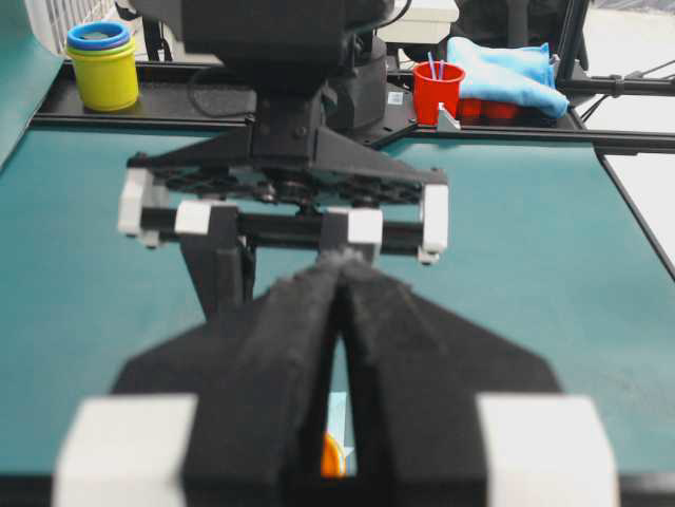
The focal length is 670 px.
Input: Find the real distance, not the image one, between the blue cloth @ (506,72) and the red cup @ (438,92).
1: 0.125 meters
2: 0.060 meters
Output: 1
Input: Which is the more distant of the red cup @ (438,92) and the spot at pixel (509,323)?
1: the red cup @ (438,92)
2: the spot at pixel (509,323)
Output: 1
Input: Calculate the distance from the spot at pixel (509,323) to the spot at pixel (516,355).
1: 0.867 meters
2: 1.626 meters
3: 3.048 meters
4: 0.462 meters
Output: 4
